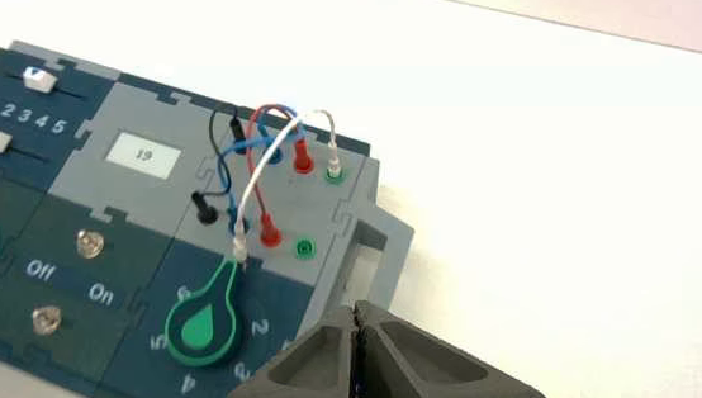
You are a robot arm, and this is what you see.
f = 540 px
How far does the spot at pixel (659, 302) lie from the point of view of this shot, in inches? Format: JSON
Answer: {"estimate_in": 16}
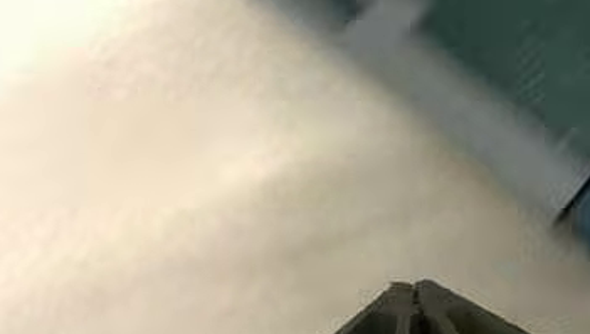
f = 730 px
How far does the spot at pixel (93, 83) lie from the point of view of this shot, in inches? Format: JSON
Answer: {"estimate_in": 9}
